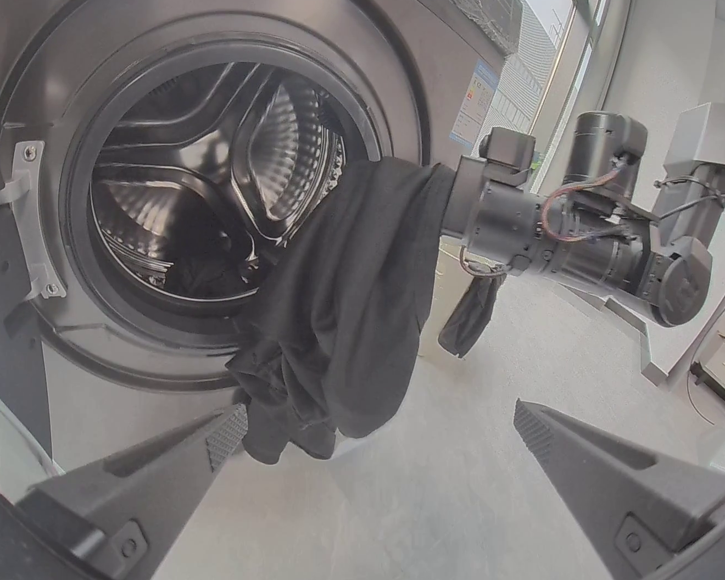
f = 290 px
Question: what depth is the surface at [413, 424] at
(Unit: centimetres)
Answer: 70.9 centimetres

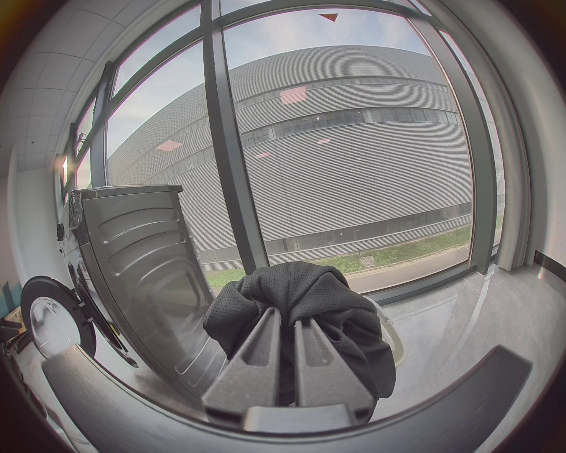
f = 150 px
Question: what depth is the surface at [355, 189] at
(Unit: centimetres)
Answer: 66.8 centimetres

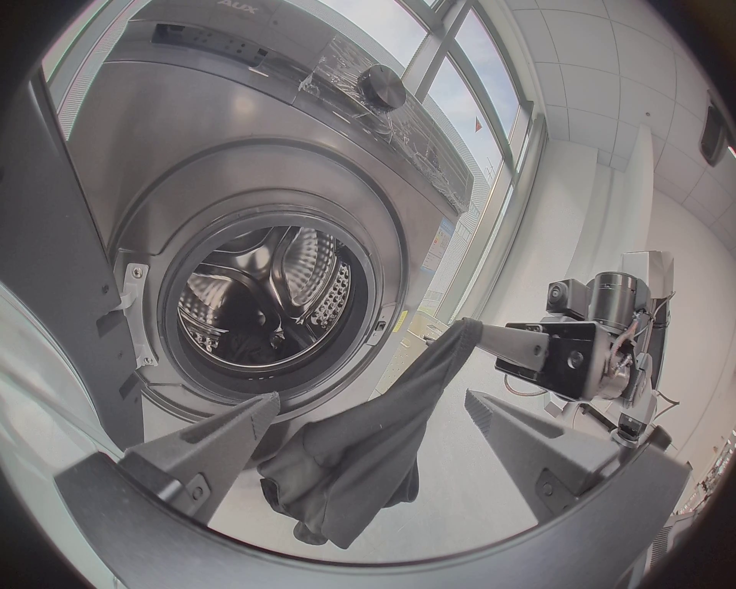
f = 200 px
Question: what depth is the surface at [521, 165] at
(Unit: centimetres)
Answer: 160.2 centimetres

